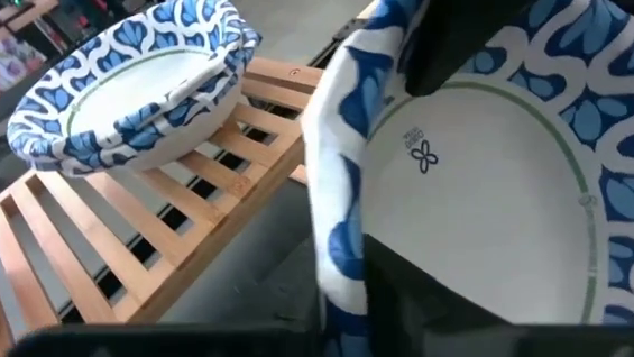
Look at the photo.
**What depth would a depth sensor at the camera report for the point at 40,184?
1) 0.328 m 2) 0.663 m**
1

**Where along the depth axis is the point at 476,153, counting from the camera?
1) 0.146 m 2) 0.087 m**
1

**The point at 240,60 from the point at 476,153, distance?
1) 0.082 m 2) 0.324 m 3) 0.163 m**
3

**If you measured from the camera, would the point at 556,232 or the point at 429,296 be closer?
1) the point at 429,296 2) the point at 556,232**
1

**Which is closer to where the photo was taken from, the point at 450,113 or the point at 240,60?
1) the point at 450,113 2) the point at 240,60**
1

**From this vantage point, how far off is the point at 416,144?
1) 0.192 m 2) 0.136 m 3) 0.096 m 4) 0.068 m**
2

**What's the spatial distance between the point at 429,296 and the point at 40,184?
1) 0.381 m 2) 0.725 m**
1

